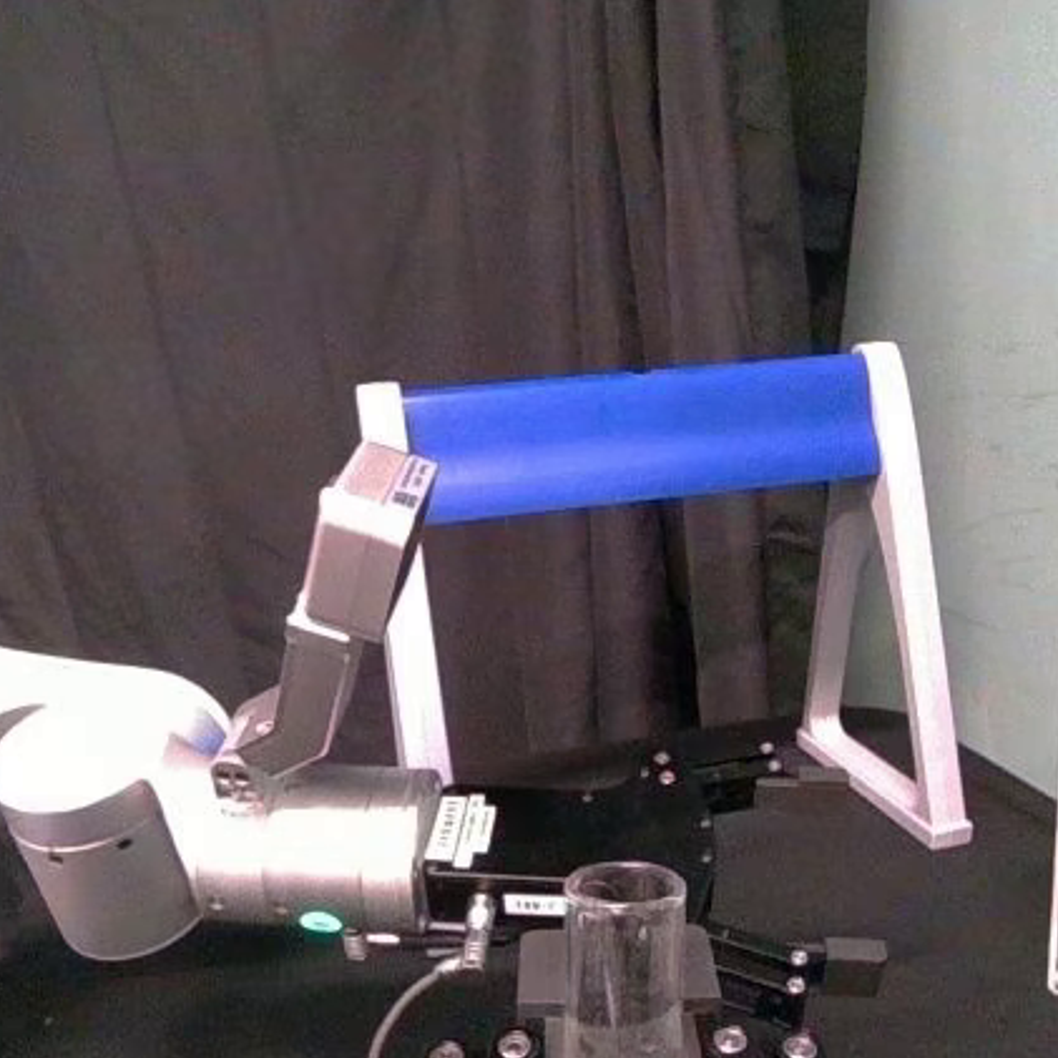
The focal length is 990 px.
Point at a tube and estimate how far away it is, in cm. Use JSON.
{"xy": [621, 961], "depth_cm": 14.2}
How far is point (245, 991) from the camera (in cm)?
47.2
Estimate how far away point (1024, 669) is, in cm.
105.0
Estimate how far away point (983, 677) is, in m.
1.127
